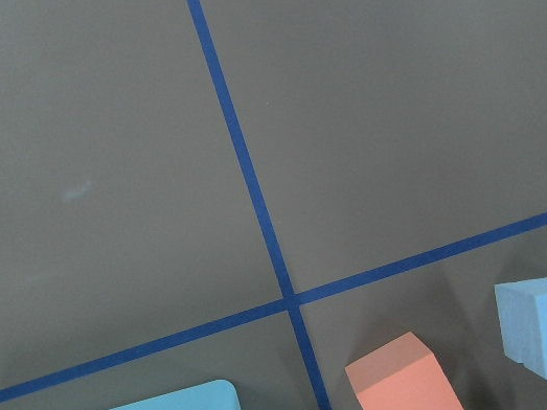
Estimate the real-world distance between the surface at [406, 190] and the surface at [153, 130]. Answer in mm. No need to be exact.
213
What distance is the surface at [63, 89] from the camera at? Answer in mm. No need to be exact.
393
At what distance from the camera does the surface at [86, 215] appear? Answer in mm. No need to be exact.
395
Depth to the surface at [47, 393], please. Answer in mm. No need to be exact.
396
